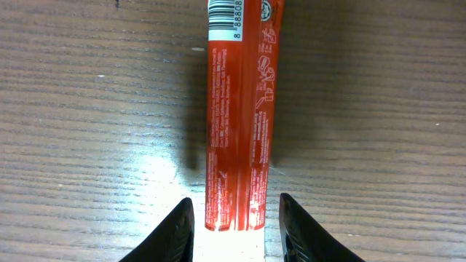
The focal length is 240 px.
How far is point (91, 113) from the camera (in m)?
0.107
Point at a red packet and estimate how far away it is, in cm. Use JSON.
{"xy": [245, 20], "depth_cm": 8.4}
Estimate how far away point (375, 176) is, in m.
0.117
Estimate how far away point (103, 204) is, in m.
0.117
